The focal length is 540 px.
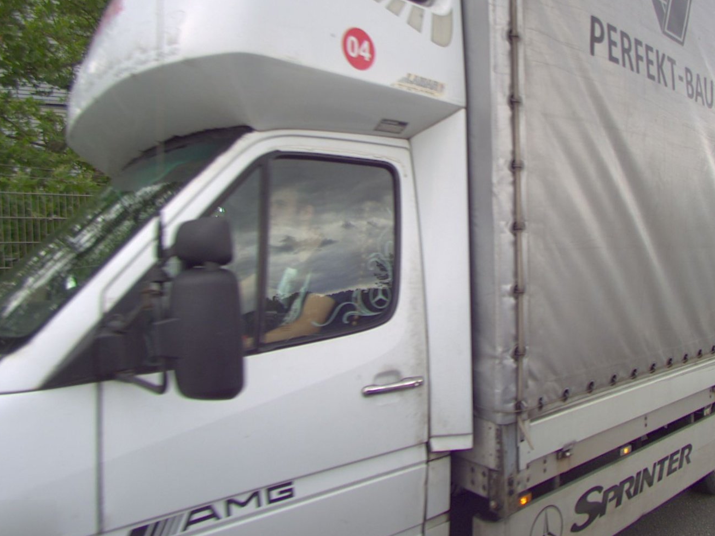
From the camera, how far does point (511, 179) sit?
2003mm

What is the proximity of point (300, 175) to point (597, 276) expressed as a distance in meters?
1.35

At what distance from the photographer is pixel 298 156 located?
1.75m

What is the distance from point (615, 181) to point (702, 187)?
0.88m

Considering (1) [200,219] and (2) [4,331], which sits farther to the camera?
(2) [4,331]

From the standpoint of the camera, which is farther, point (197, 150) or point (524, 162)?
point (197, 150)

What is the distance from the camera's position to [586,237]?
206 cm

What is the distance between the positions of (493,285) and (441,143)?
59 centimetres

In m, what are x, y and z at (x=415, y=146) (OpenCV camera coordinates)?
(0.23, -0.46, 2.15)

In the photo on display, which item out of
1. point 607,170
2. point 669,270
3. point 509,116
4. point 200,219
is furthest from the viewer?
point 669,270

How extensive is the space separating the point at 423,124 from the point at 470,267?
0.55 meters

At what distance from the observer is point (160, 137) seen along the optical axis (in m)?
2.31

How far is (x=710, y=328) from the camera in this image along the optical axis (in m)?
2.89

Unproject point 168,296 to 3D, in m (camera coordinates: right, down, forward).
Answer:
(-0.52, 0.08, 1.56)

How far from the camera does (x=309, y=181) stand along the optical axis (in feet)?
5.85

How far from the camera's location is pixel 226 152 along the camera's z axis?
7.00ft

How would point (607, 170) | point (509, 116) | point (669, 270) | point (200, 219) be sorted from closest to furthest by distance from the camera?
point (200, 219)
point (509, 116)
point (607, 170)
point (669, 270)

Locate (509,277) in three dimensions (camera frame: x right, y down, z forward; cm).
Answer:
(61, 3, 214)

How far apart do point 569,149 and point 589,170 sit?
0.22m

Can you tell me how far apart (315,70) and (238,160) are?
1.52ft

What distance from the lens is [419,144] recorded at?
2.03m

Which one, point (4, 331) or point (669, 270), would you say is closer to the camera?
point (4, 331)

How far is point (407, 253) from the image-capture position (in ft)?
7.46
